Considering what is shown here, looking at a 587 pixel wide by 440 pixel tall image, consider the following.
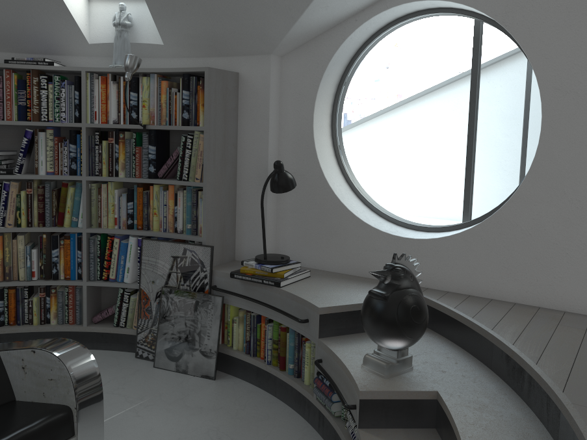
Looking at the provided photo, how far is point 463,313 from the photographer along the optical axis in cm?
312

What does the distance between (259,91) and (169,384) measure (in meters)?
2.05

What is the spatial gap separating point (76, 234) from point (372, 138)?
20714 mm

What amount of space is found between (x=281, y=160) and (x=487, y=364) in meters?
1.99

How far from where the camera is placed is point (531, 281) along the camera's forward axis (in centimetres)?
330

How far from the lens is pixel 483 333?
289 centimetres

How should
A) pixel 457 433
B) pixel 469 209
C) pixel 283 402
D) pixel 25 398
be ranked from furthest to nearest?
pixel 469 209 > pixel 283 402 > pixel 25 398 > pixel 457 433

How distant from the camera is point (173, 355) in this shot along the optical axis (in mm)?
3969

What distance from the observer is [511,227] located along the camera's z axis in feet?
10.9

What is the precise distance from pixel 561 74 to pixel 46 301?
148 inches

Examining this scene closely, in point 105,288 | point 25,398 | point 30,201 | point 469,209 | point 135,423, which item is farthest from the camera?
point 469,209

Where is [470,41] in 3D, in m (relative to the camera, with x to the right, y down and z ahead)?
(10.43, -10.50, 33.47)

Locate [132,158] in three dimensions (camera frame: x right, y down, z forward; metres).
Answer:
(-1.16, -0.45, 4.15)

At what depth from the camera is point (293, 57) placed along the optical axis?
3.97 m

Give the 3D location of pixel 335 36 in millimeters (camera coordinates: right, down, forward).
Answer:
(277, -1219, 3781)

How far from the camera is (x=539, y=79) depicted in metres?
3.15

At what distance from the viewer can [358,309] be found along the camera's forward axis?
3.26 meters

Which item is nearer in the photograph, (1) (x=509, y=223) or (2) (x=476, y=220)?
(1) (x=509, y=223)

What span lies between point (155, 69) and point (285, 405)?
7.79 feet

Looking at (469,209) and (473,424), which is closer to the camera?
(473,424)

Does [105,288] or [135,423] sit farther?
[105,288]

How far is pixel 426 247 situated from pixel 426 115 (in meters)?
20.7

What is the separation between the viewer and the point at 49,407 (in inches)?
98.2
